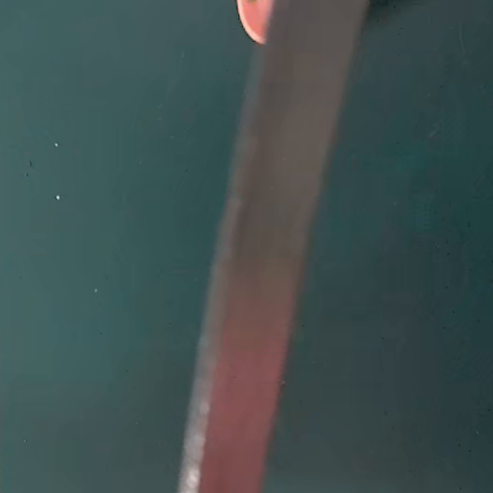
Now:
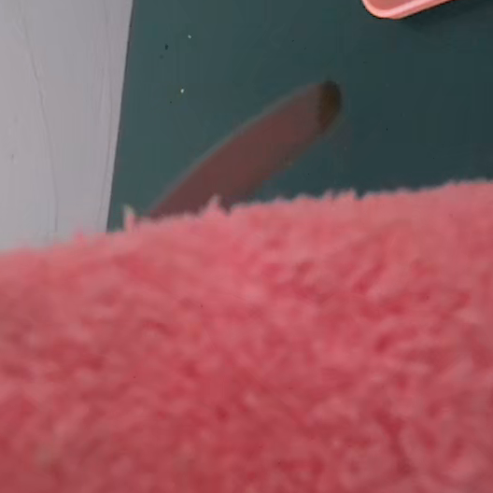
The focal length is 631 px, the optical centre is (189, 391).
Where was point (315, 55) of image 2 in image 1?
[204, 114]
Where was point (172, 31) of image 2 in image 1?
[34, 148]
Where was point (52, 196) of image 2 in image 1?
out of view
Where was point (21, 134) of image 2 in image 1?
out of view
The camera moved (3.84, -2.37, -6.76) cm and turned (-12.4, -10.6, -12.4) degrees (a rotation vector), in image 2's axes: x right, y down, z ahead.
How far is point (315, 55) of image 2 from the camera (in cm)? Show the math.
Match in image 1: (204, 114)
Lens distortion: small, but non-square pixels can throw off triangulation
Depth ≈ 39.7 cm
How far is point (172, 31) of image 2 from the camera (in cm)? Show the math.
Match in image 1: (34, 148)
Lens distortion: small, but non-square pixels can throw off triangulation
Depth ≈ 59.6 cm
